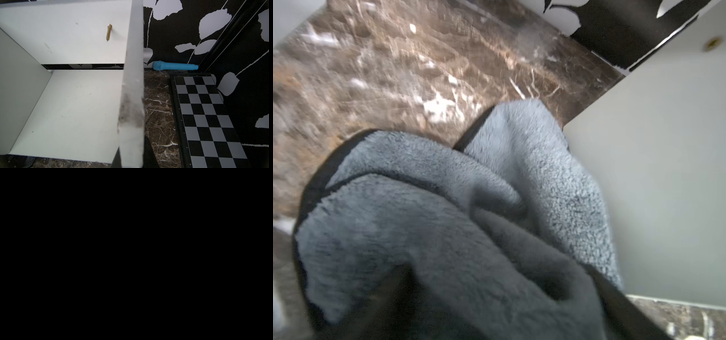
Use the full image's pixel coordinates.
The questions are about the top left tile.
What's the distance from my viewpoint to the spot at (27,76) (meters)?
0.177 meters
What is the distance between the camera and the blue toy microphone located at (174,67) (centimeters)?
47.7 centimeters
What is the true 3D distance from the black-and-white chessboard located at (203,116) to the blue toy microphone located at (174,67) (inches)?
9.3 inches
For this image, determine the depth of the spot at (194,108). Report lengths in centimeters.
35.1 centimeters
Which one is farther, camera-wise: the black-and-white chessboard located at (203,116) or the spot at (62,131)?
the black-and-white chessboard located at (203,116)
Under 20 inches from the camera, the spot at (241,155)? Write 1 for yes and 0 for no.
1
